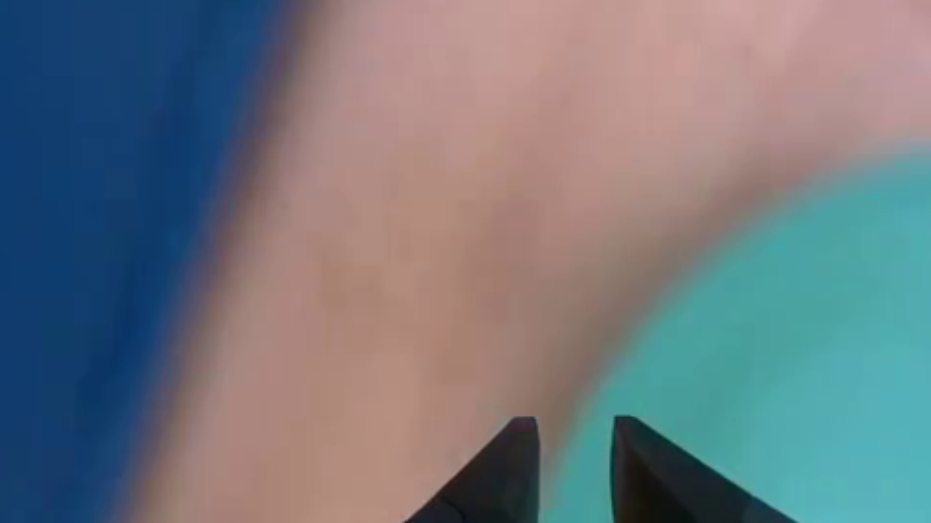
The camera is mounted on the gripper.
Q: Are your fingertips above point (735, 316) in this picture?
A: No.
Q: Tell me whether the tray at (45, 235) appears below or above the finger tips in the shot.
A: In the shot, the tray at (45, 235) is above the finger tips.
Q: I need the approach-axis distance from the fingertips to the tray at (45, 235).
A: Roughly 0.069 metres ahead of the tips.
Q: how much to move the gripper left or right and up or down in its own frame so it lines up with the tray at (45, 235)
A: Move 0.136 metres left and 0.025 metres up.
